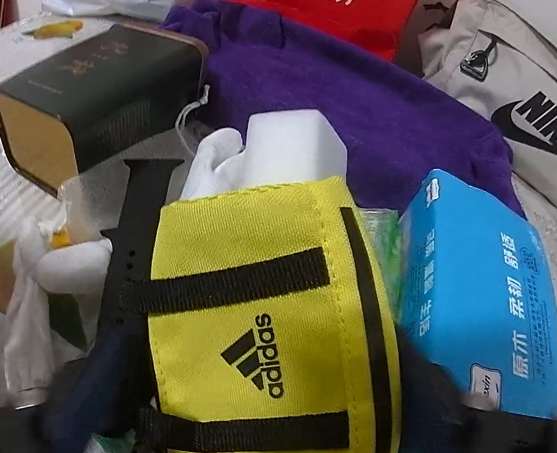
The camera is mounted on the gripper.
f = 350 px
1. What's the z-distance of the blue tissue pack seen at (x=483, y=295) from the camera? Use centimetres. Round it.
The camera is separated from the blue tissue pack seen at (x=483, y=295) by 13 cm.
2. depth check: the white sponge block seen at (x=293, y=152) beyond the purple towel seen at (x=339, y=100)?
No.
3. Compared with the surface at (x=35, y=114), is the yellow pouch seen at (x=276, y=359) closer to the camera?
Yes.
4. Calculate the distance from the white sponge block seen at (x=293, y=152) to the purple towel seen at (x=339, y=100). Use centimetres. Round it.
The vector from the white sponge block seen at (x=293, y=152) to the purple towel seen at (x=339, y=100) has a length of 22 cm.
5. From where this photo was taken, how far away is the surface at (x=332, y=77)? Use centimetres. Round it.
The range from the camera to the surface at (x=332, y=77) is 35 cm.
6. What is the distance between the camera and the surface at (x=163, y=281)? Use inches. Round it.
The camera sees the surface at (x=163, y=281) at a depth of 4 in.
